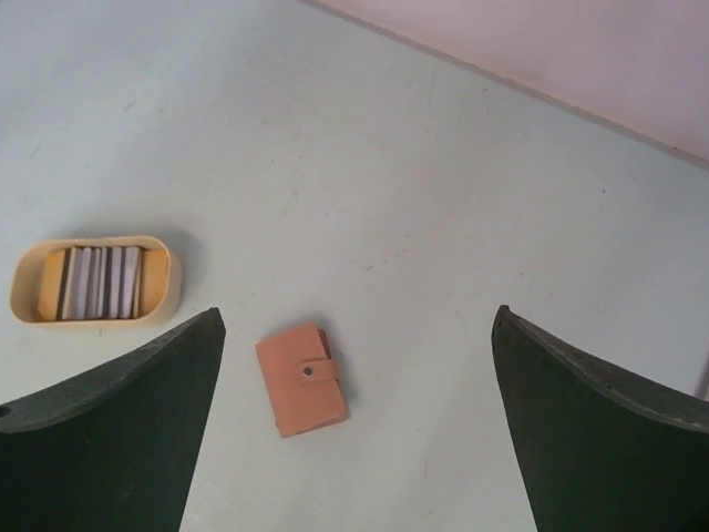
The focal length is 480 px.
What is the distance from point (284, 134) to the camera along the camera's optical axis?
635 mm

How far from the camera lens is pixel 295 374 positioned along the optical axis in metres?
0.510

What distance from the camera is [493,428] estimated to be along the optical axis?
0.500 m

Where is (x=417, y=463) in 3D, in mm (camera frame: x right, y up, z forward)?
(65, -206, 496)

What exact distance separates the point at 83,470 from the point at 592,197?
1.991ft

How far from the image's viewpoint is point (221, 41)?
2.278 ft

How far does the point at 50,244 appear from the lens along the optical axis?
1.865 feet

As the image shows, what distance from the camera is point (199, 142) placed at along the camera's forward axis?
0.642 m

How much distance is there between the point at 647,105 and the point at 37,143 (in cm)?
79.7

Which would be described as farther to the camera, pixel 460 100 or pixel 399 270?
pixel 460 100

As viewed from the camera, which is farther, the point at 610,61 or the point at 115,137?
the point at 115,137

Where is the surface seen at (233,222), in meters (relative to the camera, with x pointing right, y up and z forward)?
(-0.152, 0.055, 0.600)

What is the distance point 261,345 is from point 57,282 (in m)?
0.262

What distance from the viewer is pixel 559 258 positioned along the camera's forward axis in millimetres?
551

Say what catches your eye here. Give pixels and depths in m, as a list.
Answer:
- card holder (301,379): 0.507 m
- tray (20,292): 0.556 m

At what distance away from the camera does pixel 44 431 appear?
0.213ft

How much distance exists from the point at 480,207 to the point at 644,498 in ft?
1.745

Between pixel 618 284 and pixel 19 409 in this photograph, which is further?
pixel 618 284
